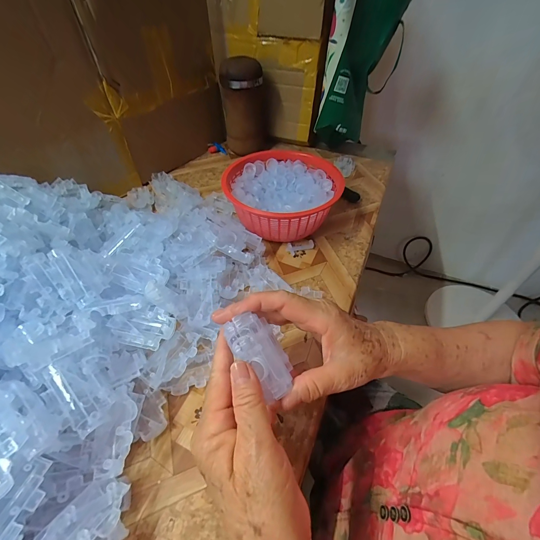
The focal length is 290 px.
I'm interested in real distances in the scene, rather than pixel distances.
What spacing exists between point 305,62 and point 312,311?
2.095 feet

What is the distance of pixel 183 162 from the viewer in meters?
0.67

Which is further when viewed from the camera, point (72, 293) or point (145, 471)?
point (72, 293)

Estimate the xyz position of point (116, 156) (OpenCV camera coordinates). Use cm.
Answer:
(-27.9, -20.7, 53.4)

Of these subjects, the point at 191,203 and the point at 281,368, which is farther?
the point at 191,203

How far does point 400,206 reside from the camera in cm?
130.6

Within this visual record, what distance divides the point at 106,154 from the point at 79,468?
0.48 m

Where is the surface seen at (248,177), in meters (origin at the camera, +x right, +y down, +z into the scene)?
(-0.037, -0.161, 0.511)

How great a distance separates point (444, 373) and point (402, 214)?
3.884ft

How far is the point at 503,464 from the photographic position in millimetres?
203

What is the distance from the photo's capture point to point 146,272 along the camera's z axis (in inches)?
13.98

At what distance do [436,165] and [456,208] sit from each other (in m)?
0.30

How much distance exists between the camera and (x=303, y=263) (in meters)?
0.45

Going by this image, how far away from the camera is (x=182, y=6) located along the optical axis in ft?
1.83

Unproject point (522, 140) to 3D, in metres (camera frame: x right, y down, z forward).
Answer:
(0.870, -0.447, 1.014)

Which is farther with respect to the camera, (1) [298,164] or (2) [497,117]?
(2) [497,117]

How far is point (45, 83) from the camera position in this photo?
0.41 metres

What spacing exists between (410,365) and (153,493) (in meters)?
0.26

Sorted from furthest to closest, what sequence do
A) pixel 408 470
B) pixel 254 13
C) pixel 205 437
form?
pixel 254 13
pixel 408 470
pixel 205 437

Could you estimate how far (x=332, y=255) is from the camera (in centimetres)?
46.1

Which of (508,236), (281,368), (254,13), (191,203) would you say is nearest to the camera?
(281,368)

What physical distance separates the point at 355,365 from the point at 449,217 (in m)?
1.35

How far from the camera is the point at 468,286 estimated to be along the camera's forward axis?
1417 millimetres
